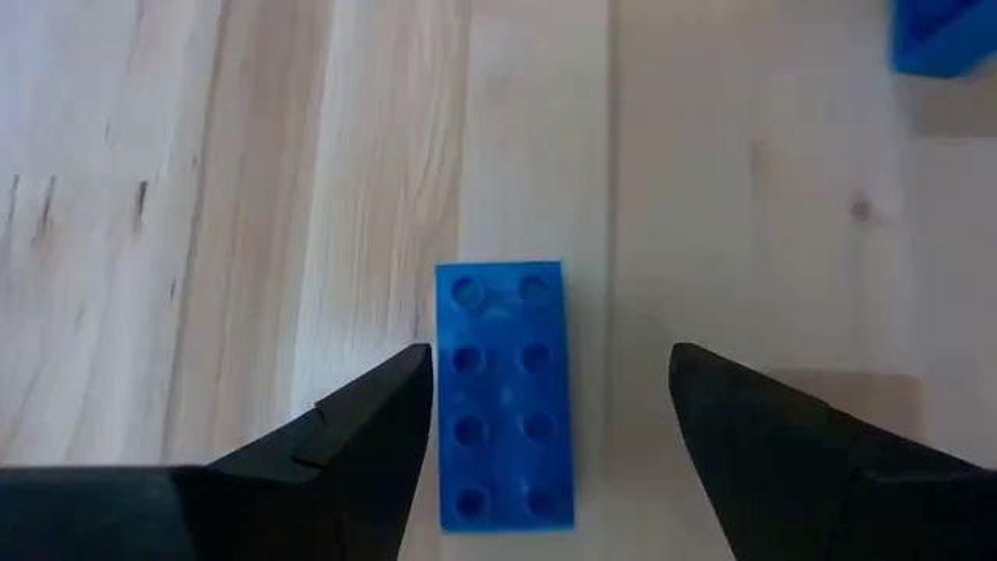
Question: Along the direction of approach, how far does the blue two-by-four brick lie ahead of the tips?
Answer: 0.7 cm

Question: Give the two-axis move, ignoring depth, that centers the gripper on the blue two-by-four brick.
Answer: left: 1.0 cm, then down: 1.1 cm

